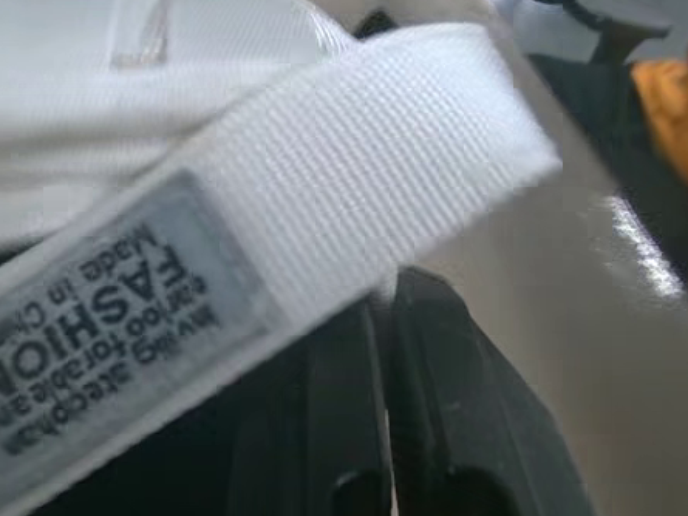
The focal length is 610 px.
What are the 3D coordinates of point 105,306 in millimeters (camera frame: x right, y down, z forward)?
(-25, 5, 62)

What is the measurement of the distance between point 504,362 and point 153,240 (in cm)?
4.0

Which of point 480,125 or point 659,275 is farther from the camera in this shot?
point 659,275

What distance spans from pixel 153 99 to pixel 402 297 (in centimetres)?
3.8

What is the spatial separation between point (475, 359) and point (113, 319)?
0.04 metres

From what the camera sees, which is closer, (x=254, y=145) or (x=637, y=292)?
(x=254, y=145)

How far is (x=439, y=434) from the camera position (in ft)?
0.20

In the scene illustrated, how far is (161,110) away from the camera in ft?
0.24

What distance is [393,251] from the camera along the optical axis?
67mm

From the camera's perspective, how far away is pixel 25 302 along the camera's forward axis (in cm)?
6.2

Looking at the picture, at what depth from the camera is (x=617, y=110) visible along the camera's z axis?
83.1 cm

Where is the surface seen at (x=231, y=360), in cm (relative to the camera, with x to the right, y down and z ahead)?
(-1.2, 1.1, 6.3)

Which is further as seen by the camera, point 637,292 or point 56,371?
point 637,292

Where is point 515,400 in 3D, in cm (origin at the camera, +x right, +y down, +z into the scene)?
(1.8, 1.5, 6.5)

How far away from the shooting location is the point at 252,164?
65 mm

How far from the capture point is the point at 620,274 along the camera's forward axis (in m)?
0.20

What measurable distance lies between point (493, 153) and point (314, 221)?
23 mm

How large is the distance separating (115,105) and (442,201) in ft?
0.13

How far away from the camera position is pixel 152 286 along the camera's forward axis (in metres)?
0.06

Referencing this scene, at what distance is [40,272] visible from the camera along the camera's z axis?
0.06m
